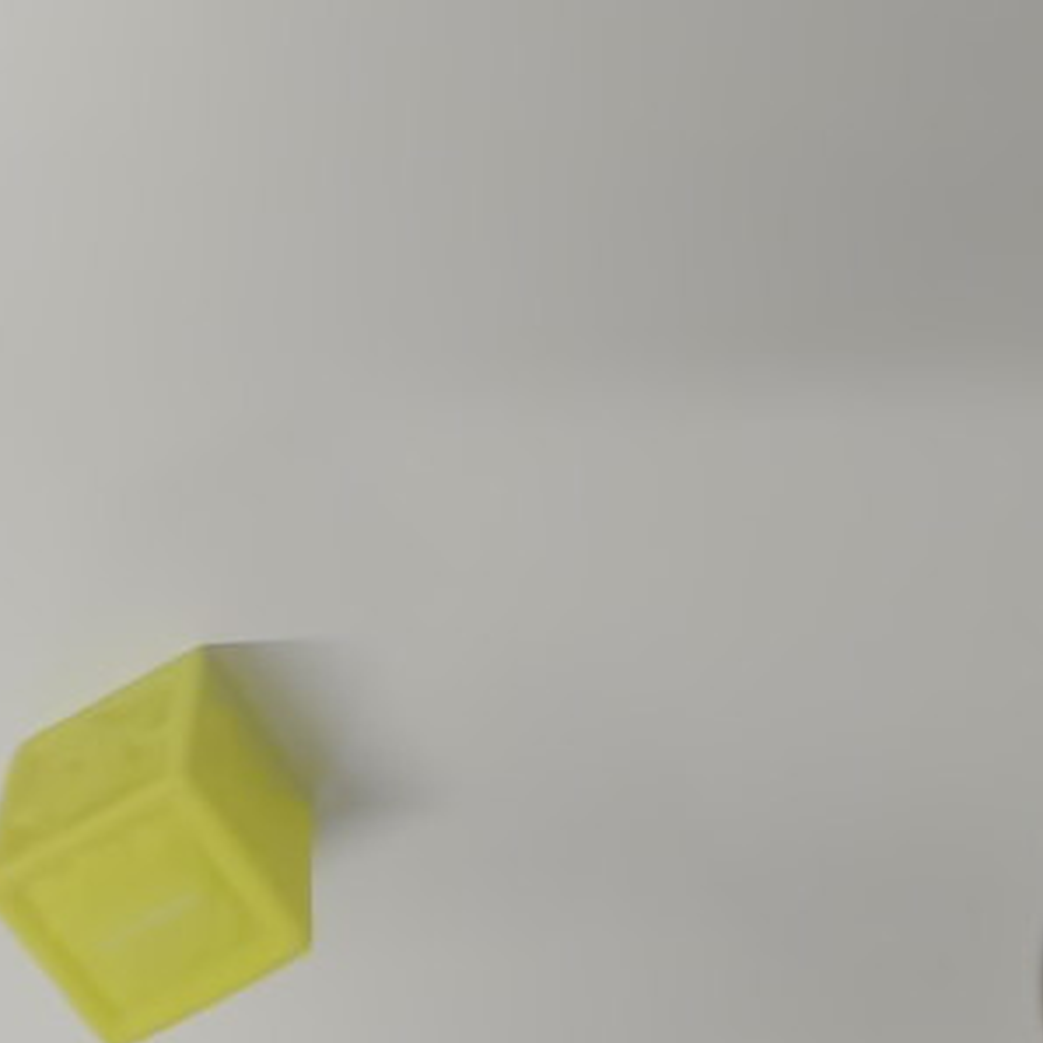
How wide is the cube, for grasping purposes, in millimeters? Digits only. 73
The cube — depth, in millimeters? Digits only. 387
